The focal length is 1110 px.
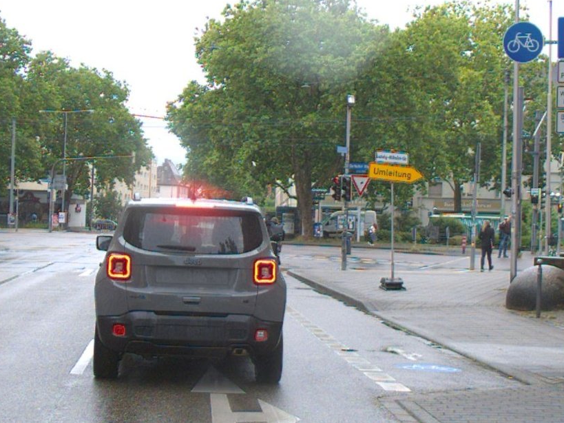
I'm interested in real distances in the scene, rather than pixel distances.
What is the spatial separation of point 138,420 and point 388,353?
566cm

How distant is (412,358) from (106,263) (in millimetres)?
4661

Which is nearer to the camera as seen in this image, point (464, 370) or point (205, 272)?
point (205, 272)

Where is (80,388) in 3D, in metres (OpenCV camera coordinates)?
(-1.76, 1.47, 9.60)

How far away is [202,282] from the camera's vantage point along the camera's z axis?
9.81 metres

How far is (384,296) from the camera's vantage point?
22.5 metres

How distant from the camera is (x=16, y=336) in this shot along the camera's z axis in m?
13.9

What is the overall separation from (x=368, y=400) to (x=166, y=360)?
1799 millimetres

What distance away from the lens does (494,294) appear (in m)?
23.1

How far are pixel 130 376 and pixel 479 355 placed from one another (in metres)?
4.95

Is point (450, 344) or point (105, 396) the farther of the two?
point (450, 344)

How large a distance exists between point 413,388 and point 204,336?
85.6 inches

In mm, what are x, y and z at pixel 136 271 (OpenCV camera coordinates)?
(-1302, 512, 9840)

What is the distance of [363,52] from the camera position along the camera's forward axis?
258 feet

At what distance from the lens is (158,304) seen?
9.84 metres

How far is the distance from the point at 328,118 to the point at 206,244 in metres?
70.3

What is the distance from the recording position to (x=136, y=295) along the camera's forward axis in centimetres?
978

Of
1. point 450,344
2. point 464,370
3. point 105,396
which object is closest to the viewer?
point 105,396

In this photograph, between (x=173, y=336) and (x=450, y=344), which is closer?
(x=173, y=336)

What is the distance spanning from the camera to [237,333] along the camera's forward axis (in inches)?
388

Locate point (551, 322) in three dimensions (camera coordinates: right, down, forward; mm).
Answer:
(4276, 1677, 18016)

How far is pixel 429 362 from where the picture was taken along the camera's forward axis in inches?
508

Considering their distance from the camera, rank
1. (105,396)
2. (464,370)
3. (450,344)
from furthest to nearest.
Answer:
1. (450,344)
2. (464,370)
3. (105,396)
